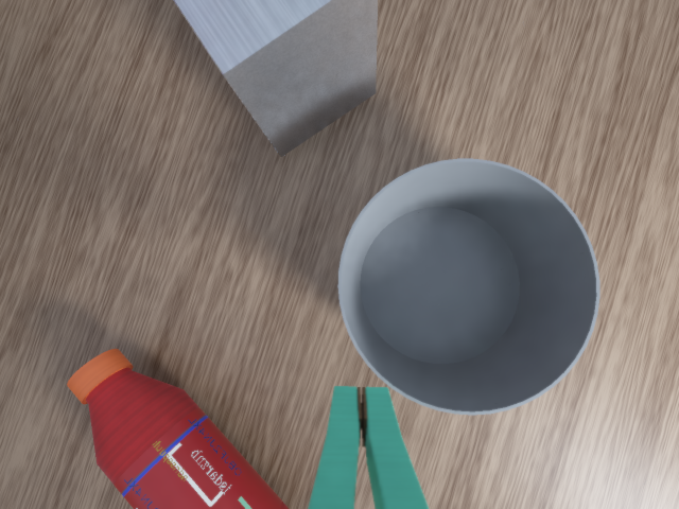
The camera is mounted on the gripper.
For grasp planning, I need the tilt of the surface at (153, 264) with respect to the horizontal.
About 0 degrees.
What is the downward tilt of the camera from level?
About 83 degrees.
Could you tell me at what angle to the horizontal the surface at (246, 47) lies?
About 0 degrees.
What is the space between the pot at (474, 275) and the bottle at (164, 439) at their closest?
About 0.10 metres.
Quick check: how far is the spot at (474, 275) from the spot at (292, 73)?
About 0.15 metres.
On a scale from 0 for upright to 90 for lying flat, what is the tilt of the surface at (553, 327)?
About 5 degrees.
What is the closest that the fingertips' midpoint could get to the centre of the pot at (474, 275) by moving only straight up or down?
About 0.06 metres.
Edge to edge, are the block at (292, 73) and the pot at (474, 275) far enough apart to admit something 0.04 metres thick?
Yes.
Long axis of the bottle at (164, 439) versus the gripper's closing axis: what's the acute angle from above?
About 44 degrees.
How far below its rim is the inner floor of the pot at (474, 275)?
About 0.07 metres.
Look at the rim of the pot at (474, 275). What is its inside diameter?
About 0.11 metres.
